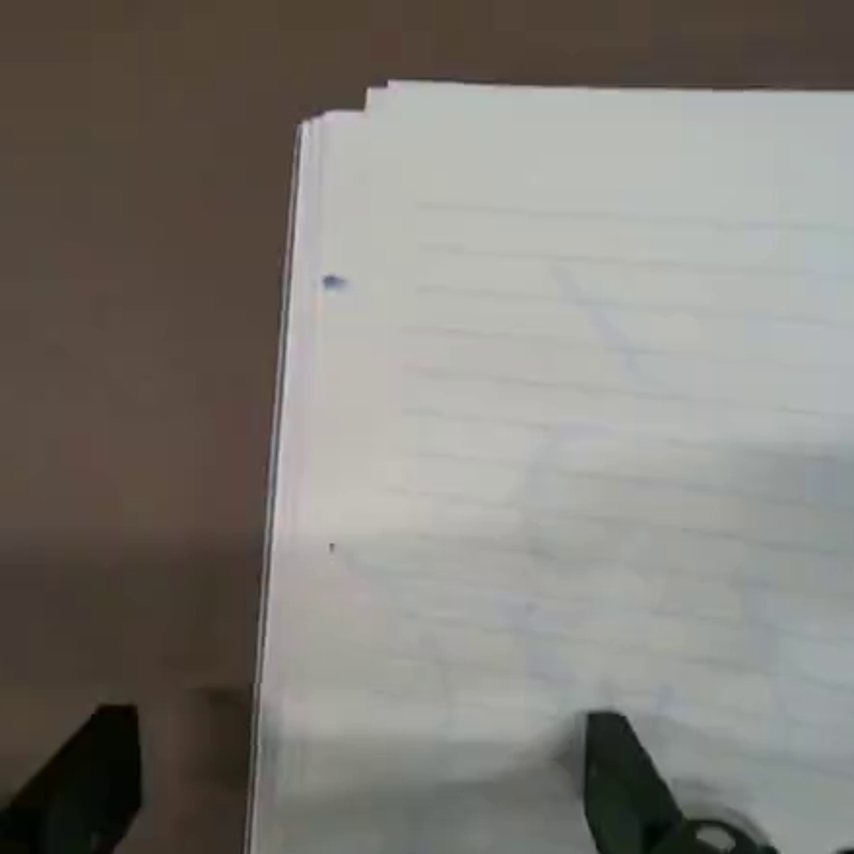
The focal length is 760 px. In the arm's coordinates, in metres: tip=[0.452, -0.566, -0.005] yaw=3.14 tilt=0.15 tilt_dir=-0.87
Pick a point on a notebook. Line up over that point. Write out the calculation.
Notebook: at (649, 393)
Spot straight below the gripper: (365, 720)
Error right in the image: about 0.056 m
Error up in the image: about 0.066 m
Image right, in the arm's axes = (cos(yaw), sin(yaw)) = (cos(3.14), sin(3.14)) = (-1.000, 0.002)
Image up, in the arm's axes = (-sin(yaw), cos(yaw)) = (-0.002, -1.000)
Move = error right * image right + error up * image up = 0.056 * (-1.000, 0.002) + 0.066 * (-0.002, -1.000) = (-0.056, -0.066) m
Goal = tip + move = (0.452, -0.566) + (-0.056, -0.066) = (0.396, -0.632) m
Length of the move = sqrt((-0.056)^2 + (-0.066)^2) = 0.087 m
Lined up before moving (within 0.02 m)? 0.087 >= 0.02, so no
